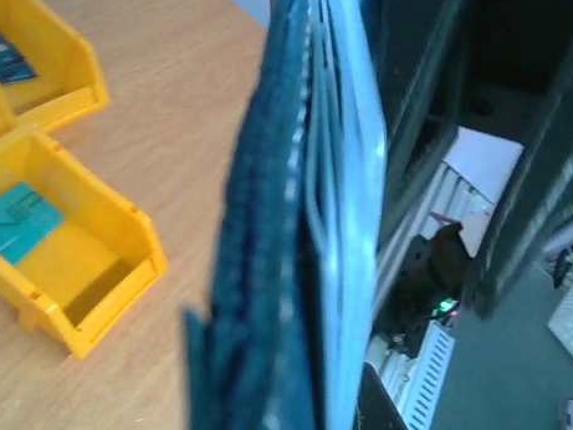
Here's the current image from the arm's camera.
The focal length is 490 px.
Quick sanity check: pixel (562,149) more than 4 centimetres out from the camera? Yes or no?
yes
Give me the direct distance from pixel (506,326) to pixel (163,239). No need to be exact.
roughly 53 centimetres
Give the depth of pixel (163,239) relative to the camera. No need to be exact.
roughly 54 centimetres
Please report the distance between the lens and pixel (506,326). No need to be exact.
roughly 73 centimetres
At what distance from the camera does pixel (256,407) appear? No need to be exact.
roughly 7 centimetres
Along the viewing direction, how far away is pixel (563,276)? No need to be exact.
roughly 85 centimetres
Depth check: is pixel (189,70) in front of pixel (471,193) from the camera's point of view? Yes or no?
yes
